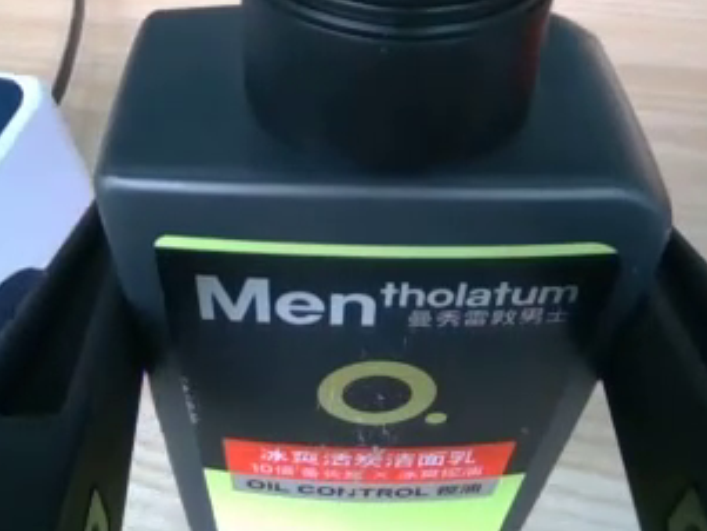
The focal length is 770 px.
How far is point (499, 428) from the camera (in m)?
0.11
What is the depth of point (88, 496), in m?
0.08
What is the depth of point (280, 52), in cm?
7.8
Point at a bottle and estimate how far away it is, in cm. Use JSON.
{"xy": [386, 203], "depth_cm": 8.2}
